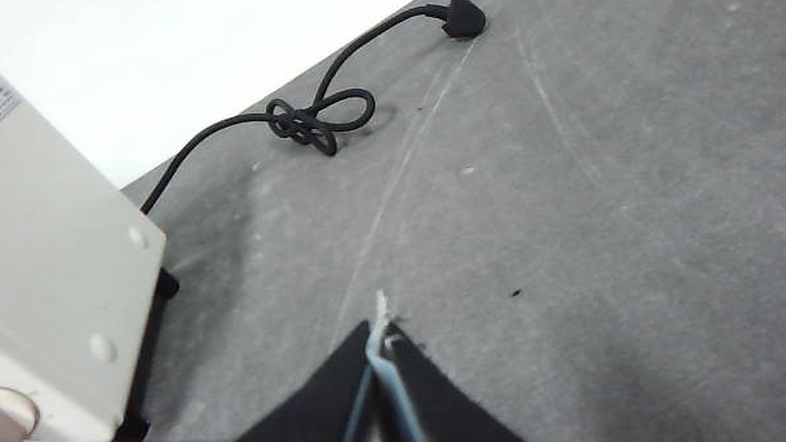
For the fingertips to be even with the oven at <31, 288>, the arm must advance 6.6 in.
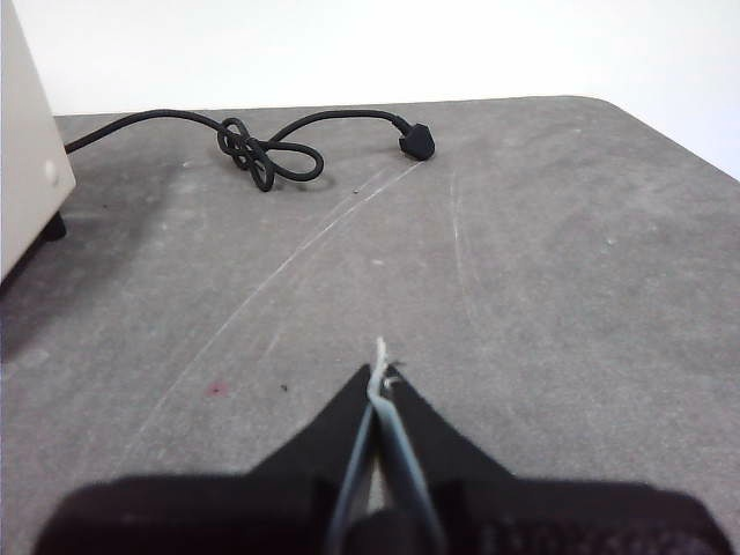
For the fingertips to be even with the oven at <23, 161>, the arm must advance 9.4 in.
